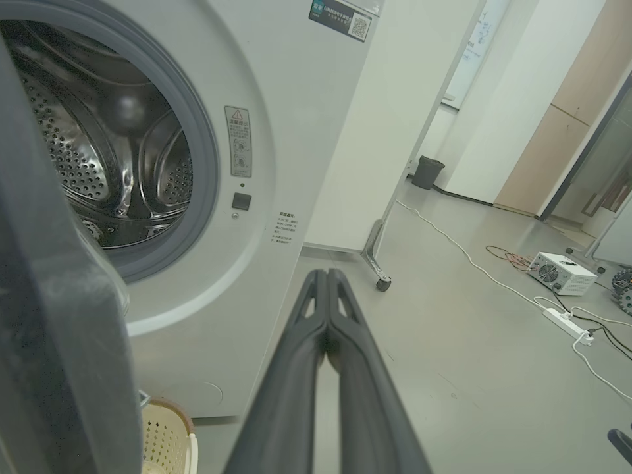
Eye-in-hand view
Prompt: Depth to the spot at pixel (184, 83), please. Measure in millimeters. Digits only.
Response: 324

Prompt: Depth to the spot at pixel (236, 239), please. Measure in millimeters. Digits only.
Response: 430

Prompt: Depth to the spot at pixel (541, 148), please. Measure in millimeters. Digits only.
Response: 3516

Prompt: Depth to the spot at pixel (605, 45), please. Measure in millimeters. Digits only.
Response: 3058

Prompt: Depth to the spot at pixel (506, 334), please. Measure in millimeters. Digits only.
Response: 1252

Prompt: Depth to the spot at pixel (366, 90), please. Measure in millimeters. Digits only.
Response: 1008

